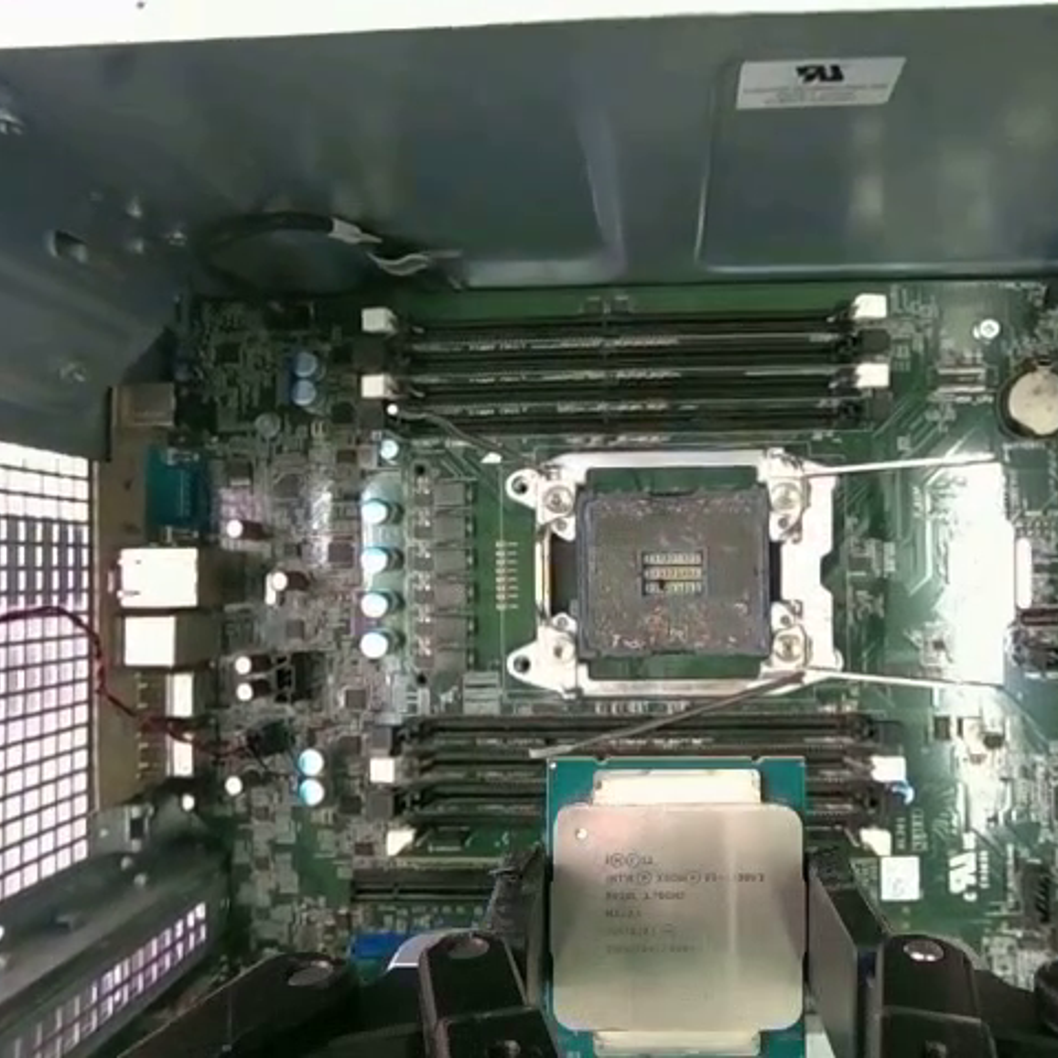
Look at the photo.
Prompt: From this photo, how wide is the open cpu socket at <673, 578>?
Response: Approximately 8.7 centimeters

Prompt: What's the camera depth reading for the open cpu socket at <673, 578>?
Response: Approximately 27.0 centimeters

